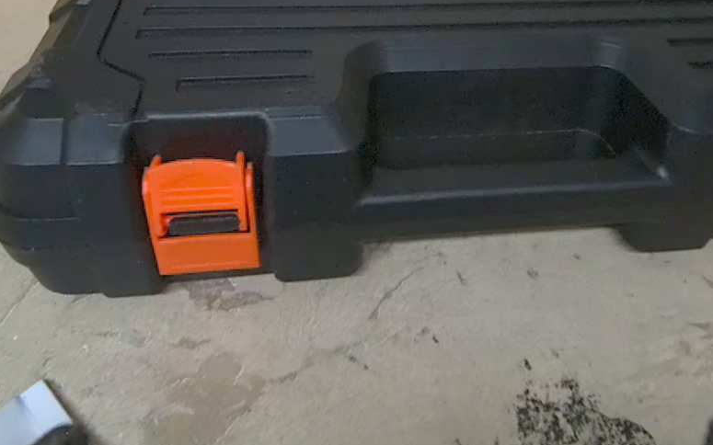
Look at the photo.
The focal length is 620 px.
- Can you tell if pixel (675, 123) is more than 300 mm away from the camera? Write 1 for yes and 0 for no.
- 0
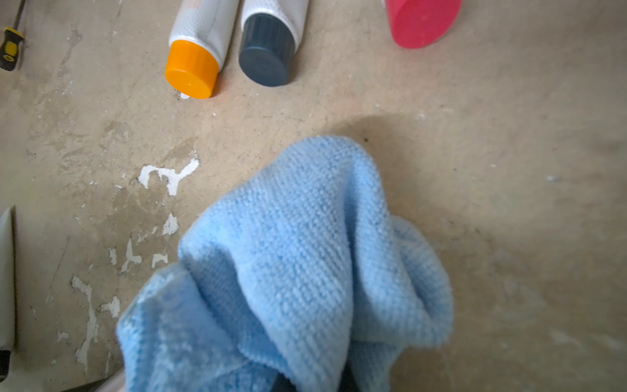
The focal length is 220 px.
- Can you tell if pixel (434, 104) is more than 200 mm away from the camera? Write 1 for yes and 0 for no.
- 0
